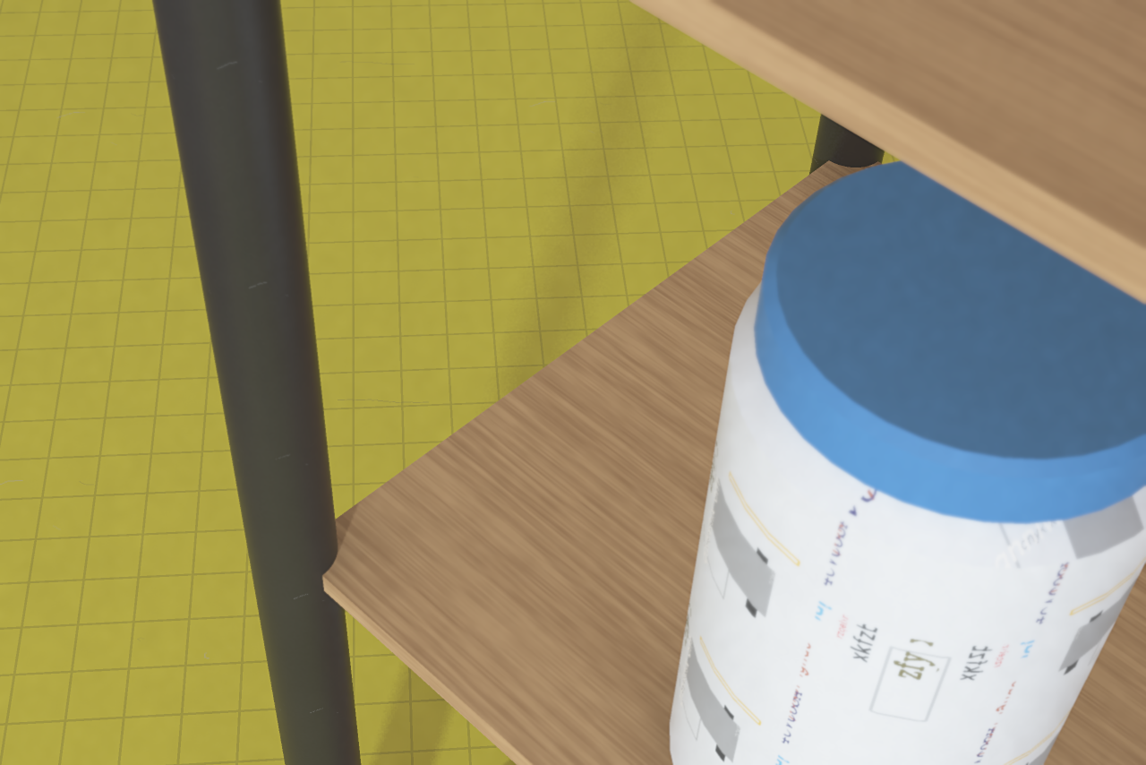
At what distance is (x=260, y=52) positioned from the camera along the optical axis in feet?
0.945

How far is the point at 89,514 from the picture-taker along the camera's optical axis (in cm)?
68.8

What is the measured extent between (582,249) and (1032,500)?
1.872 ft

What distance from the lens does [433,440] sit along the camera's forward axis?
72.3 cm

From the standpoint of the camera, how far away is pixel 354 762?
477 mm

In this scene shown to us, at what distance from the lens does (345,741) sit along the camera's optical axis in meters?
0.463

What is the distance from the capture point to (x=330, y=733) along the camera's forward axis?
0.455 m

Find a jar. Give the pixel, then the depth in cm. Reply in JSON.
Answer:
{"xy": [913, 491], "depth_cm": 25.1}

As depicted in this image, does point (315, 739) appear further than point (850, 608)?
Yes

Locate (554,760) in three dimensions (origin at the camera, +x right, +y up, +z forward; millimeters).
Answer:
(-4, -85, 372)

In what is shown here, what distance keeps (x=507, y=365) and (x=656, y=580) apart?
0.356m

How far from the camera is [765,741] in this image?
12.34 inches

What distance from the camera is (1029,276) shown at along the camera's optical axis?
27.0 cm

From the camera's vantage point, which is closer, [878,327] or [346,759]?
[878,327]

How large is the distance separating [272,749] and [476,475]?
0.239 m

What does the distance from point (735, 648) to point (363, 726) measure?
1.142 ft

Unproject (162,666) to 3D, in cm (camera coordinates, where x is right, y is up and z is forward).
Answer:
(-15.9, -11.0, 64.0)

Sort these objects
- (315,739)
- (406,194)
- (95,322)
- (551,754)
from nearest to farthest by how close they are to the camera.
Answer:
(551,754), (315,739), (95,322), (406,194)
